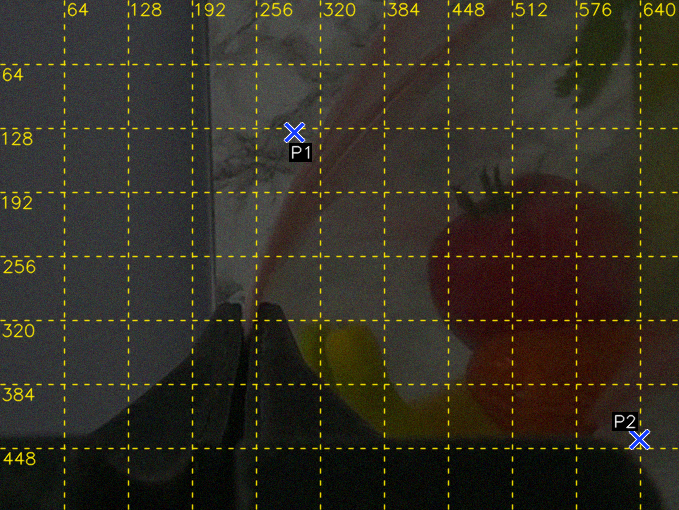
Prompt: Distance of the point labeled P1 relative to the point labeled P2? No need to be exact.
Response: 15 inches

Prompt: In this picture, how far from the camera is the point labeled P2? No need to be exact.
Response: 16 inches

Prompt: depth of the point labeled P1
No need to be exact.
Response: 25 inches

